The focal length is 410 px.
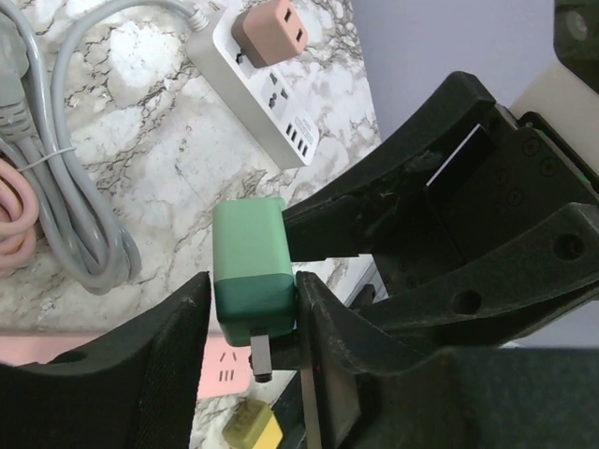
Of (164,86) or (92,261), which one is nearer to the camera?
(92,261)

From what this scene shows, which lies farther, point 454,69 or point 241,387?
point 454,69

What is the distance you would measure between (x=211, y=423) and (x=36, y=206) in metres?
0.23

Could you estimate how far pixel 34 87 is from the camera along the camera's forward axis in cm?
19.2

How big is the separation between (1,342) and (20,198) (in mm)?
73

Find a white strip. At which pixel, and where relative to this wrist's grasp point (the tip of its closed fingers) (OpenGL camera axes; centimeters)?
(274,104), offset (-0.5, 12.8, -21.6)

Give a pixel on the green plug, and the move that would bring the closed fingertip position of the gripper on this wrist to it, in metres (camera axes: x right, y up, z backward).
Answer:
(250, 253), offset (0.001, 0.011, 0.013)

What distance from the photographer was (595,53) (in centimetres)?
13.5

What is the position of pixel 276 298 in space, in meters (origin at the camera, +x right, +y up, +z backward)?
(-0.008, -0.024, -0.130)

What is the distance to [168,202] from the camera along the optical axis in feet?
0.98

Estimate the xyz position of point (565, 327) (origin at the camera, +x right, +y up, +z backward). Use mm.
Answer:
(424, -165, -670)

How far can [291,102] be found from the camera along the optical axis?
15.23 inches

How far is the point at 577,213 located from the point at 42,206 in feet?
0.76

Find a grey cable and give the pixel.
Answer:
(72,187)

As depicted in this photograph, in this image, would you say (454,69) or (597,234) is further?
(454,69)

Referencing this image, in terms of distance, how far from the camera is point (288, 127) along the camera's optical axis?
1.251 ft

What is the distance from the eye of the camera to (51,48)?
23.1 cm

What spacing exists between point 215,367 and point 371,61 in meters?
0.52

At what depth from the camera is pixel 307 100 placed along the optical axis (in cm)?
46.8

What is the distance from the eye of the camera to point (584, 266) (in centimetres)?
11.5
